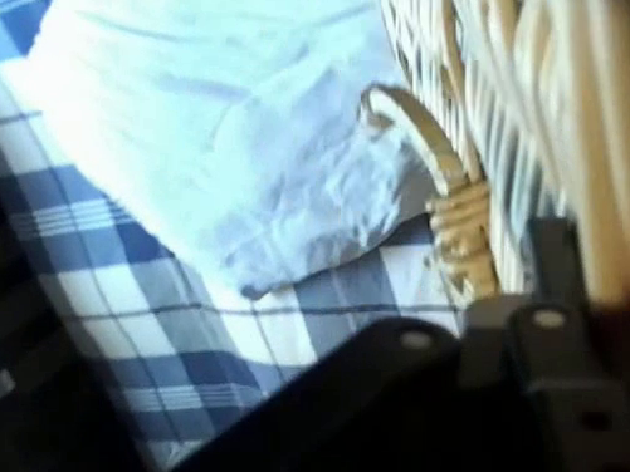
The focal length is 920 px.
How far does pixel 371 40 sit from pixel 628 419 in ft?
2.361

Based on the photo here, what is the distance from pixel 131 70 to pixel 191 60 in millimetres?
82

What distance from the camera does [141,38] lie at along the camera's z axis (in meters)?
0.950

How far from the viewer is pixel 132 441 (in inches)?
66.57

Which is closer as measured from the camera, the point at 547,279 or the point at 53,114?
the point at 547,279

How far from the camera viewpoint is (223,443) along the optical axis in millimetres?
104

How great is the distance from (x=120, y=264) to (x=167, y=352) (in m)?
0.155

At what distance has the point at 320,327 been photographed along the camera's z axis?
45.96 inches

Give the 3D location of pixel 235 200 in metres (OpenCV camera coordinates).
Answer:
(-0.082, -0.039, 0.997)

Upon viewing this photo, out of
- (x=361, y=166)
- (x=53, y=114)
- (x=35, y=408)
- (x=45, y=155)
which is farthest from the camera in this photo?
(x=35, y=408)

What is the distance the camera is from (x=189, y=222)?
1.054m

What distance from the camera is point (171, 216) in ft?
3.497

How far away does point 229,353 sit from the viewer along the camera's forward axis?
1337 millimetres

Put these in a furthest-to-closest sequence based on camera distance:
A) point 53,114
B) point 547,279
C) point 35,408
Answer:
point 35,408
point 53,114
point 547,279

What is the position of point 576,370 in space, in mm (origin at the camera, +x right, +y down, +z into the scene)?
(31, 16, 109)

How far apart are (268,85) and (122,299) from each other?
62.4cm

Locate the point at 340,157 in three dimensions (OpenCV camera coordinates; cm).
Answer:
(2.6, -7.7, 90.4)

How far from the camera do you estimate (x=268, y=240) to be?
3.348 ft

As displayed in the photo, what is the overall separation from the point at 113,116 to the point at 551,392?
967 mm

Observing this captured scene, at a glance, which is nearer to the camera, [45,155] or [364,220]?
[364,220]

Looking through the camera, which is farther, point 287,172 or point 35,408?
point 35,408

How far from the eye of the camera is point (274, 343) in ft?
4.068

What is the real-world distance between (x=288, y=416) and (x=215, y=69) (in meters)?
0.841
